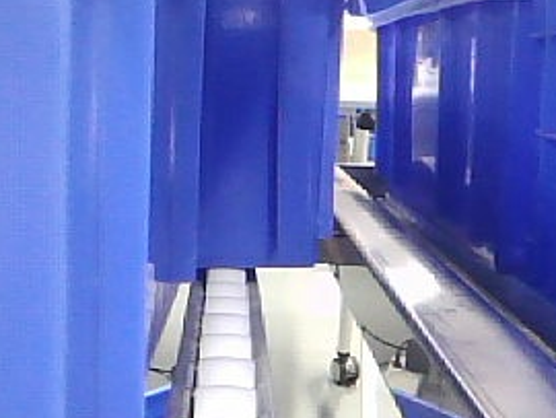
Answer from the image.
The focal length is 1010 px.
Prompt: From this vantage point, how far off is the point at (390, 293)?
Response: The point at (390, 293) is at a depth of 54.6 centimeters.

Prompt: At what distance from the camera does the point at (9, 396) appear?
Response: Seen from the camera, the point at (9, 396) lies at a depth of 18.4 centimeters.

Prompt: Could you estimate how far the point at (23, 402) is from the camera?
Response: From the viewpoint of this photo, the point at (23, 402) is 18.5 centimeters away.

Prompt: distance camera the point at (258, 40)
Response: The camera is separated from the point at (258, 40) by 57.8 centimeters.

